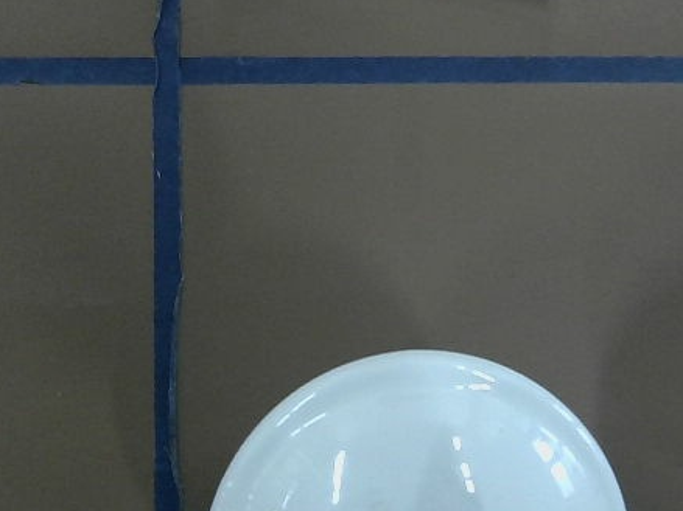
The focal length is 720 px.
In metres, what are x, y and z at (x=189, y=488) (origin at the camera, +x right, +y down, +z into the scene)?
(-0.050, 0.077, 0.245)

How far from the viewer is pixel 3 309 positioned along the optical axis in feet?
0.812

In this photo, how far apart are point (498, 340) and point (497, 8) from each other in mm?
117

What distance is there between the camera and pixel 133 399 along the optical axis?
24.6 cm

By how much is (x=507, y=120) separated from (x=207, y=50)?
10.7 cm

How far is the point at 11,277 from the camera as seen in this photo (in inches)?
9.75

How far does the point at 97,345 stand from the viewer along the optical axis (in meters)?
0.247

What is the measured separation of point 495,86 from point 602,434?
127mm

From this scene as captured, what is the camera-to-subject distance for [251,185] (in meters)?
0.249

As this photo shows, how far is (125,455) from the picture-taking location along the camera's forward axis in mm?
246

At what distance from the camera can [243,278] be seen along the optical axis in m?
0.248

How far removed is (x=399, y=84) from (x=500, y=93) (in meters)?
0.036

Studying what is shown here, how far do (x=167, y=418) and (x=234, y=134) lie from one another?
0.098m

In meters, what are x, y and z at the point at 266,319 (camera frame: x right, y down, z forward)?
(-0.025, 0.022, 0.247)

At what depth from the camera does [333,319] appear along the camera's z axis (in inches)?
9.74

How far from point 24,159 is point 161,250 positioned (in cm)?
5.5

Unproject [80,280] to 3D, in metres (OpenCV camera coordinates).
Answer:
(-0.087, 0.008, 0.248)

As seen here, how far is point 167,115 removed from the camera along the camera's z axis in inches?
9.83
